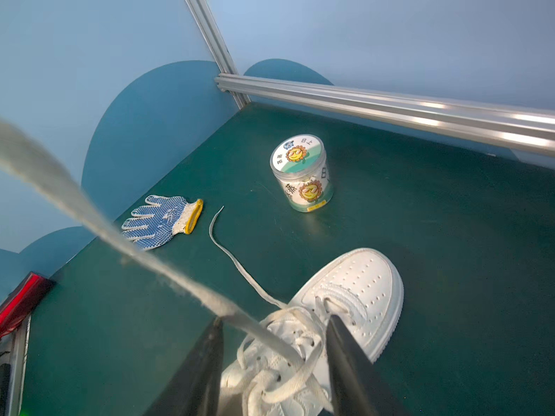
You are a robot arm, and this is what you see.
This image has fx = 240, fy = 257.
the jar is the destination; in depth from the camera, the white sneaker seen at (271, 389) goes farther
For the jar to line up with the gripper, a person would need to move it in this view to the left.
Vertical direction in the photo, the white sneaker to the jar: up.
